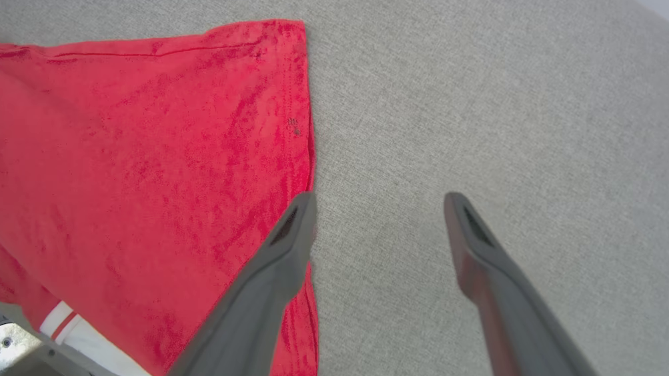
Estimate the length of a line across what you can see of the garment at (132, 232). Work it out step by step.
Real size ≈ 22.6 cm
Endpoints: (128, 40), (136, 362)
Size in the image = √((136 - 128)² + (362 - 40)²) = 322 px
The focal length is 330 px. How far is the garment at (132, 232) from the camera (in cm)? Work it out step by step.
Distance from the camera = focal length × real size / size in the image = 330 × 22.6 / 322 = 23.2 cm
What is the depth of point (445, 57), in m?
0.259
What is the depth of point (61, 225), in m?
0.211
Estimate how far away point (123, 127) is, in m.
0.227
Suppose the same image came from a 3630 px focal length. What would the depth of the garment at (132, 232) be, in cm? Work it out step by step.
Distance from the camera = focal length × real size / size in the image = 3630 × 22.6 / 322 = 254.8 cm
